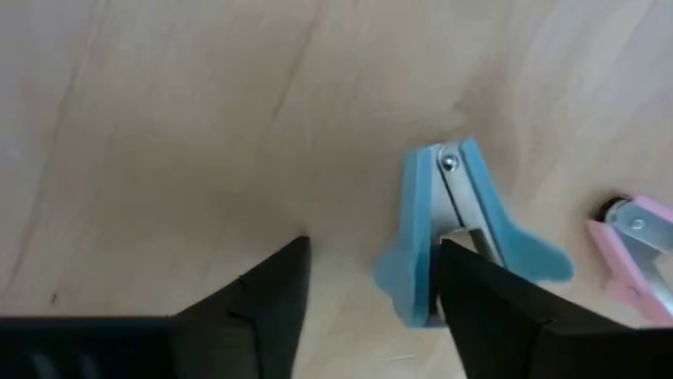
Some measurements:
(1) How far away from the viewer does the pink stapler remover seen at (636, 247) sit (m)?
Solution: Looks like 0.128 meters.
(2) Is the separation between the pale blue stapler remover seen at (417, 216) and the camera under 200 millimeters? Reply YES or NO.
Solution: YES
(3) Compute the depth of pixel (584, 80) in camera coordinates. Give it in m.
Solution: It's about 0.115 meters away.
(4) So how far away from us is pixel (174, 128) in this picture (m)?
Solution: 0.089 meters or so.
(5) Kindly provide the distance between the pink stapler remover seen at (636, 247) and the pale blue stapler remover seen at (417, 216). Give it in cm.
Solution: Just about 9.8 centimeters.
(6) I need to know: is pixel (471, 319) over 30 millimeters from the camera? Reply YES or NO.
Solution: YES
